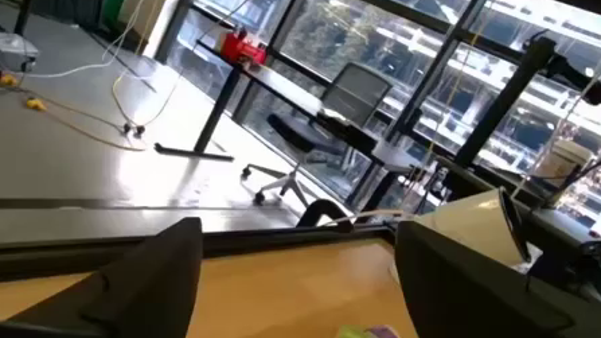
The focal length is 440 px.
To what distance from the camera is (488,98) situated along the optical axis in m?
3.56

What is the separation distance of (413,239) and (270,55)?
15.086 feet

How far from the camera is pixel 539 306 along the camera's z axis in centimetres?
6.8

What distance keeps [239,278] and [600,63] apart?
3.63m

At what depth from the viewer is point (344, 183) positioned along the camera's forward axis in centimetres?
369.7

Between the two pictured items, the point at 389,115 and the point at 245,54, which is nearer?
the point at 245,54

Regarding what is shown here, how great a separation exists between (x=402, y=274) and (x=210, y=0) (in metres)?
5.30

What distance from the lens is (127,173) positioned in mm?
2432

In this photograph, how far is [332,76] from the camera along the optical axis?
4.20m

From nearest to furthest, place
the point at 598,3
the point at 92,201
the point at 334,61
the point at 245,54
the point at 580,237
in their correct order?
the point at 580,237
the point at 92,201
the point at 245,54
the point at 598,3
the point at 334,61

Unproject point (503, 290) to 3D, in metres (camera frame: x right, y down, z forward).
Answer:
(0.032, 0.019, 0.073)

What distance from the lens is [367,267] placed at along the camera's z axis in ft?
2.20

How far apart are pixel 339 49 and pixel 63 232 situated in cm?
313.7

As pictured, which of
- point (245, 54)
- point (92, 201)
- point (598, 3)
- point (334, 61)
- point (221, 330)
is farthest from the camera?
point (334, 61)

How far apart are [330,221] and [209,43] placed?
7.757 feet

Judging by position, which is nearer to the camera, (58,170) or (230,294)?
(230,294)

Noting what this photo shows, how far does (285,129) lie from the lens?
10.089 feet

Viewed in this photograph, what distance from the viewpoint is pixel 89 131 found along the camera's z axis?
2.64 metres

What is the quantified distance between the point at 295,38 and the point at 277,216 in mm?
2139

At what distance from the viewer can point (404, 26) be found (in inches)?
152.55

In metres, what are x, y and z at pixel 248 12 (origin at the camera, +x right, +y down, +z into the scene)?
(-0.578, -1.700, 4.674)

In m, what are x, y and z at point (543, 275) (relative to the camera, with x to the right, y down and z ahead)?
(0.563, 0.247, 1.074)
